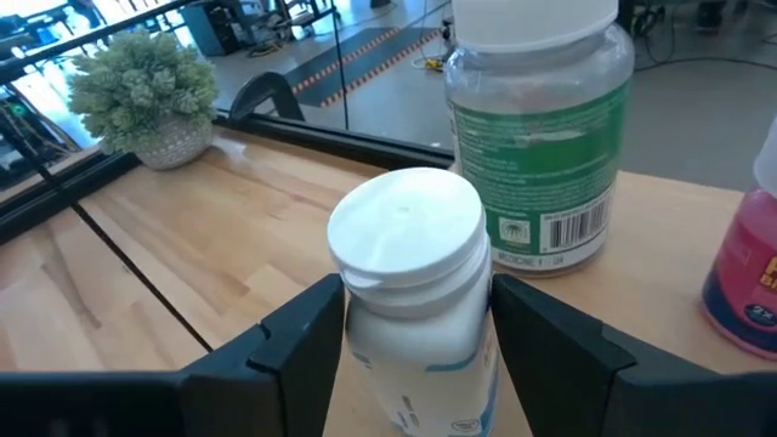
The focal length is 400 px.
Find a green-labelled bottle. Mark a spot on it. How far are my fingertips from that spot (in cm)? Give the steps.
Where the fingertips would meet: at (423, 287), depth ≈ 10.9 cm
Green-labelled bottle: at (542, 134), depth ≈ 12.6 cm
Ahead = object depth - fingertip depth = 12.6 - 10.9 = 1.7 cm
Right of the fingertips ≈ 4.0 cm
Down from the fingertips ≈ -4.6 cm
Straight-line distance = sqrt(ahead^2 + right^2 + down^2) = sqrt(1.7^2 + 4.0^2 + (-4.6)^2) = 6.3 cm
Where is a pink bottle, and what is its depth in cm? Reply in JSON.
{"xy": [747, 267], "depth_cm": 12.1}
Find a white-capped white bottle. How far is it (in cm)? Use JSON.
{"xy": [413, 279], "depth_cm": 8.5}
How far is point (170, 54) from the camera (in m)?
0.406
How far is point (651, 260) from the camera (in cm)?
16.6
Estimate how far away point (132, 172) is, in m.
0.494
